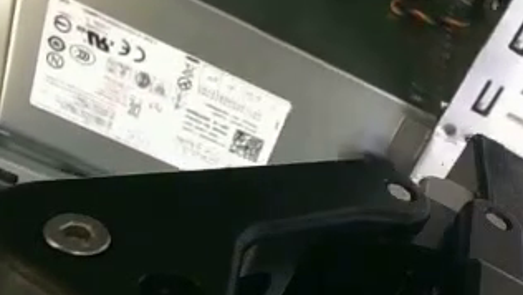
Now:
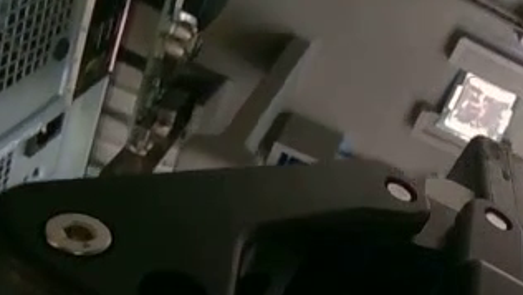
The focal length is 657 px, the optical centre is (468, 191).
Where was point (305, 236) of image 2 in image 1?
on the gripper
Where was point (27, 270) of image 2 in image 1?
on the gripper
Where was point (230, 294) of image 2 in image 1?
on the gripper
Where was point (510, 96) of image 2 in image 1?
out of view
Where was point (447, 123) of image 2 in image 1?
out of view
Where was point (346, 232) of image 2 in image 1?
on the gripper
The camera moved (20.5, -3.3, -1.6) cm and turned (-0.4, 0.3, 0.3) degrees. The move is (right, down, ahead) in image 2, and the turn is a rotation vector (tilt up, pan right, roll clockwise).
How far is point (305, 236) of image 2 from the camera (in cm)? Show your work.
Match in image 1: it moves with the camera, so can't triangulate
Estimated depth ~ 9.3 cm
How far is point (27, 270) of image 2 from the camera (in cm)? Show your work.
Match in image 1: it moves with the camera, so can't triangulate
Estimated depth ~ 6.4 cm
